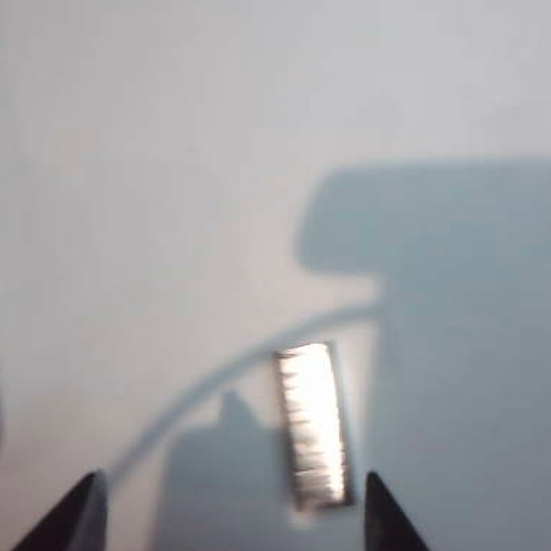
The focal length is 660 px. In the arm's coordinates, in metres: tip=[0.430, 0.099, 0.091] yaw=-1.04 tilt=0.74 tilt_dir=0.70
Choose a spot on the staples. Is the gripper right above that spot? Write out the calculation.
Staples: pixel (311, 427)
Where the gripper would land: (292, 442)
Offset right in the picture ≈ 0.004 m
Offset up in the picture ≈ 0.003 m
Picture right, in the arm's axes = (cos(yaw), sin(yaw)) = (cos(-1.04), sin(-1.04)) = (0.506, -0.862)
Picture up, in the arm's axes = (-sin(yaw), cos(yaw)) = (0.862, 0.506)
Move = offset right * picture right + offset up * picture up = 0.004 * (0.506, -0.862) + 0.003 * (0.862, 0.506) = (0.005, -0.002) m
New position = tip + move = (0.430, 0.099) + (0.005, -0.002) = (0.435, 0.097) m
Distance to move = sqrt(0.005^2 + (-0.002)^2) = 0.005 m
Lined up (within 0.02 m)? 0.005 < 0.02, so yes
